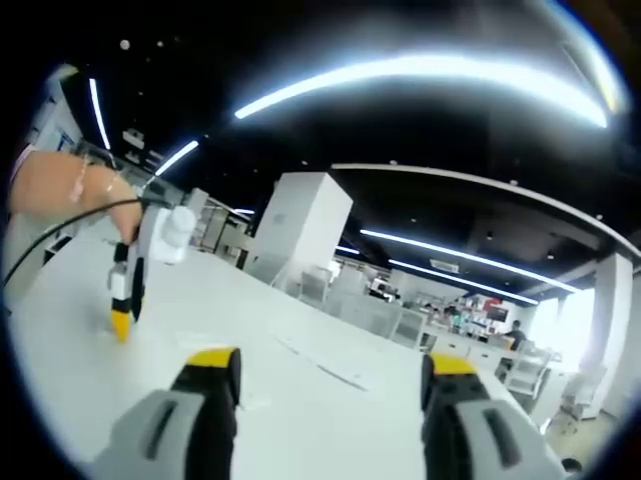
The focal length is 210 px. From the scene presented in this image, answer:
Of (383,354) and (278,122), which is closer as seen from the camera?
(383,354)

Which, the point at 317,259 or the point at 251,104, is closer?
the point at 251,104

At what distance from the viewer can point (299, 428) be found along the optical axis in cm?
17.7

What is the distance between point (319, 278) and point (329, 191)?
1559mm

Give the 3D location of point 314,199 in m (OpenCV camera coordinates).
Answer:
(-0.208, -0.848, 3.177)

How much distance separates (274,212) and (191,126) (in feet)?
7.68

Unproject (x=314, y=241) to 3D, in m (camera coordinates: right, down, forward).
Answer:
(-0.218, -0.207, 3.405)

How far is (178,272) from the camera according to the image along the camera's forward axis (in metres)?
0.63

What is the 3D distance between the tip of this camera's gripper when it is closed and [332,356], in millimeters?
382

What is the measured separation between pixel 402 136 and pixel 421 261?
340.2 cm

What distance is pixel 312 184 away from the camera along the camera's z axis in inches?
128.24

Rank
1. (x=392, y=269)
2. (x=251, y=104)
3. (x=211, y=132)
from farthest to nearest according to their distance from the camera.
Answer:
(x=392, y=269), (x=211, y=132), (x=251, y=104)

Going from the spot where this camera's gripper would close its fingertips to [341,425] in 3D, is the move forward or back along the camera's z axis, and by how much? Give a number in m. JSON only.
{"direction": "forward", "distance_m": 0.075}

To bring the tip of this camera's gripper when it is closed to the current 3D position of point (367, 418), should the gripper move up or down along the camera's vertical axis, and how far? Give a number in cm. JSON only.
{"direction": "down", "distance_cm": 18.0}

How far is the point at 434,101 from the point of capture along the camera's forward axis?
143.2 cm

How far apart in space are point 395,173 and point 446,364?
3120mm

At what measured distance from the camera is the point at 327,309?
131.5cm

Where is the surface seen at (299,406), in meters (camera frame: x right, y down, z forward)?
(-0.038, 0.203, 0.225)

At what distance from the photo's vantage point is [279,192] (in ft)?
11.92

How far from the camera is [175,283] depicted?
501 mm

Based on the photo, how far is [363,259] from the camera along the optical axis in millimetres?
5029

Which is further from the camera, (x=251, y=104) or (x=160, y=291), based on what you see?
(x=251, y=104)

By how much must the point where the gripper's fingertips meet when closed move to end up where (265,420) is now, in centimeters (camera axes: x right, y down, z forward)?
(-8.0, 12.9, 4.4)

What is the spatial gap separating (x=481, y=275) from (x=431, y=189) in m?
3.10

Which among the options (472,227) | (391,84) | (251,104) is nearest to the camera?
(391,84)

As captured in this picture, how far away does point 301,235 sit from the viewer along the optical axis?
315.4 cm

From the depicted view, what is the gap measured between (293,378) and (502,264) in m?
5.21
